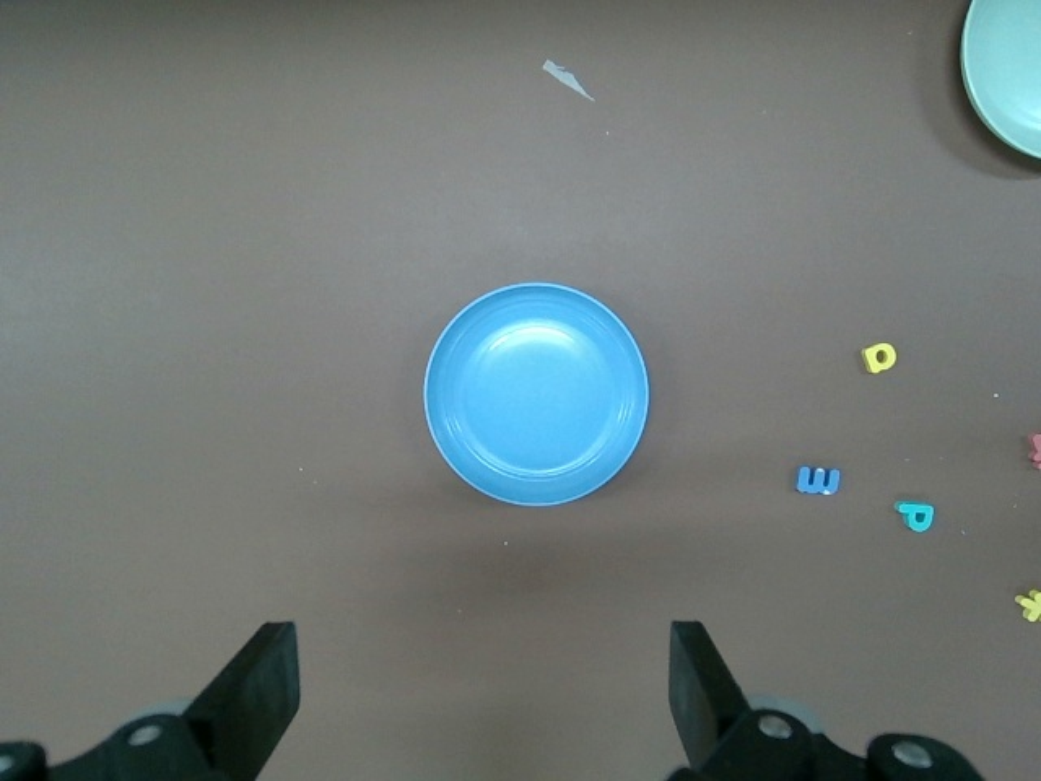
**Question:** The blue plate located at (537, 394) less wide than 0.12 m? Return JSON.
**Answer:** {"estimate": false}

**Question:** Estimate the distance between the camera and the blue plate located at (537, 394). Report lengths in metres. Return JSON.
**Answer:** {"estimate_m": 0.574}

